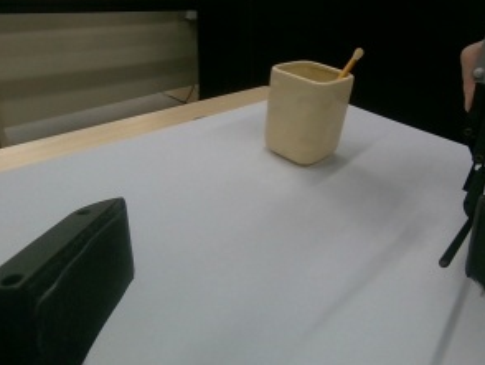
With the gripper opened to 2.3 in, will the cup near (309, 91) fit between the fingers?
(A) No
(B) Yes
(A)
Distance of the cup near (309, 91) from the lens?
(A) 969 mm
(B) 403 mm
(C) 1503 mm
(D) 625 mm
(B)
